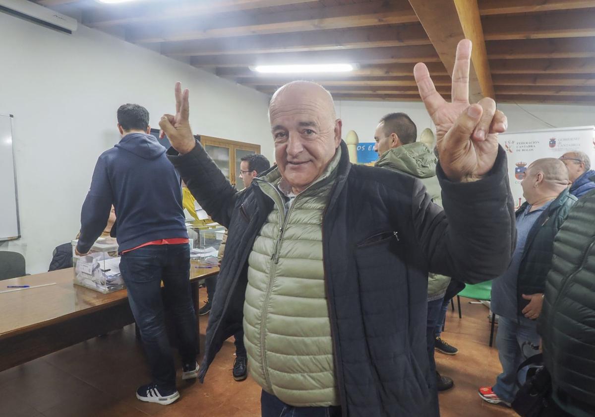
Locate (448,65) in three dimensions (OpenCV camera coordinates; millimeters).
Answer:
(1558, -1476, 3477)

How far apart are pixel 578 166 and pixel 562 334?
2442 mm

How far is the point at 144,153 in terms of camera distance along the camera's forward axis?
2.03 metres

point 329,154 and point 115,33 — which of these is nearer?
point 329,154

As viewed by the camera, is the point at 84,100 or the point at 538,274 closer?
the point at 538,274

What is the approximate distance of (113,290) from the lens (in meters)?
2.14

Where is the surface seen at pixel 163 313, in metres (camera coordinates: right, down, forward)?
(-0.86, 0.68, 2.17)

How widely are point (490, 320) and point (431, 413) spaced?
326 cm

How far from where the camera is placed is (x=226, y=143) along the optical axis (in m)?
5.93

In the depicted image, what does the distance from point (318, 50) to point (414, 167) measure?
3326 mm

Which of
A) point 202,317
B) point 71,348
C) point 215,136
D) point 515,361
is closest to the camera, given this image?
point 515,361

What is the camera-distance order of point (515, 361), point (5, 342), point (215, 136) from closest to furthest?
1. point (5, 342)
2. point (515, 361)
3. point (215, 136)

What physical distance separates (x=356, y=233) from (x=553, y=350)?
0.92 meters

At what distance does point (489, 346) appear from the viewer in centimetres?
299

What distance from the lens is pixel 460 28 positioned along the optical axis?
8.06ft

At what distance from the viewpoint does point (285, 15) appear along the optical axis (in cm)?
356

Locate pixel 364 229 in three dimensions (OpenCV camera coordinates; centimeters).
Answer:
(17, 5, 86)

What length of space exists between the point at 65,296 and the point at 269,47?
3537 mm

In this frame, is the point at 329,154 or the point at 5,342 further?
the point at 5,342

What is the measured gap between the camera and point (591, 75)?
4.21 m

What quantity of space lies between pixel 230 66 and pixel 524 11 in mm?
3722

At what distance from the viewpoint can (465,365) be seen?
2693 millimetres

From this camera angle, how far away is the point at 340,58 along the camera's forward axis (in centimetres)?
445
